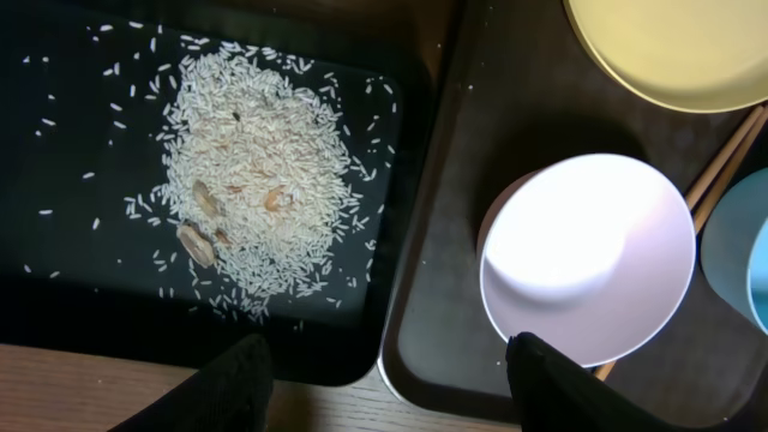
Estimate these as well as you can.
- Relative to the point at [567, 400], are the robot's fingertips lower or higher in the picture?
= higher
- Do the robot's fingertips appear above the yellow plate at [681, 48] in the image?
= no
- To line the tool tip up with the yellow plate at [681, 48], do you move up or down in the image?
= up
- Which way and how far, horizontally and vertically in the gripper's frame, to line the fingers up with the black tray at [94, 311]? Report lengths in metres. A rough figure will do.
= left: 0.18, down: 0.08
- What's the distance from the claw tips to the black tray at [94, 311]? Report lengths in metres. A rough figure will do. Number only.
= 0.23
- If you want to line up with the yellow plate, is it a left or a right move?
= right
